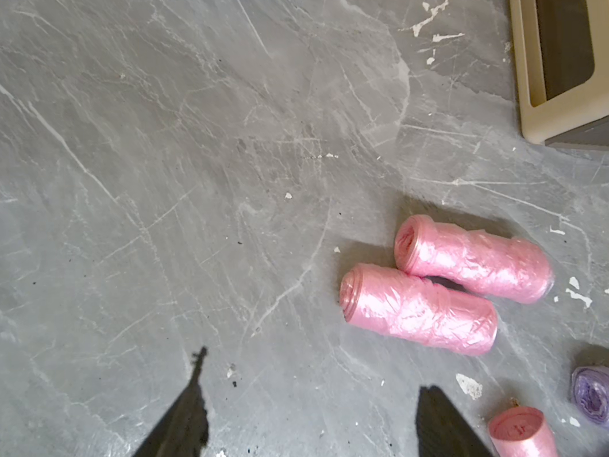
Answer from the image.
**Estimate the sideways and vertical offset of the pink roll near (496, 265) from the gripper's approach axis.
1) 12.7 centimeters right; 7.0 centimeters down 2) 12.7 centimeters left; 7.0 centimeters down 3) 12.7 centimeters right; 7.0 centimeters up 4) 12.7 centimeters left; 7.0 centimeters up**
1) 12.7 centimeters right; 7.0 centimeters down

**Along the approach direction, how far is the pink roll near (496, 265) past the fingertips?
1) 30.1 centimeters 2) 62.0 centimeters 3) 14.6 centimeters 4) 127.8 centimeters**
3) 14.6 centimeters

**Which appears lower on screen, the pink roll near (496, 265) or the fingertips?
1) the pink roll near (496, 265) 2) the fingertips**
2) the fingertips

